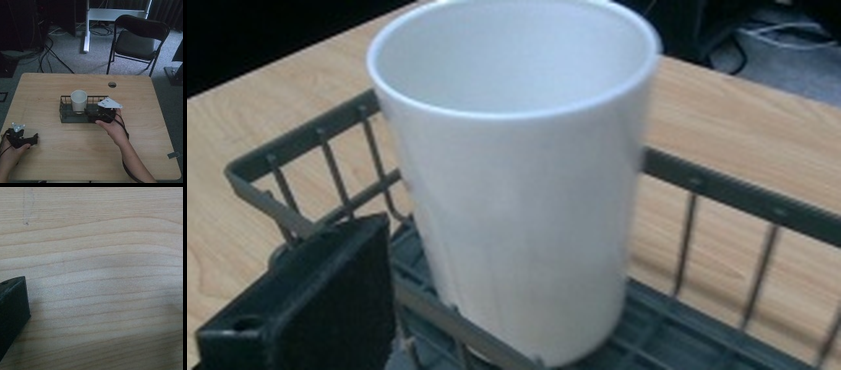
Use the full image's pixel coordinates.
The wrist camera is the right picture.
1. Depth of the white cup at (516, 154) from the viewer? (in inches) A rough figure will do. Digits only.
5
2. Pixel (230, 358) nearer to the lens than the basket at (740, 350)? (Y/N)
Y
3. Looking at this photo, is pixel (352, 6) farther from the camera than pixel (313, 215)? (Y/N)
Y
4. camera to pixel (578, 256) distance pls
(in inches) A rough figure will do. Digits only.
6
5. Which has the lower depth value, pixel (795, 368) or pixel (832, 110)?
pixel (795, 368)
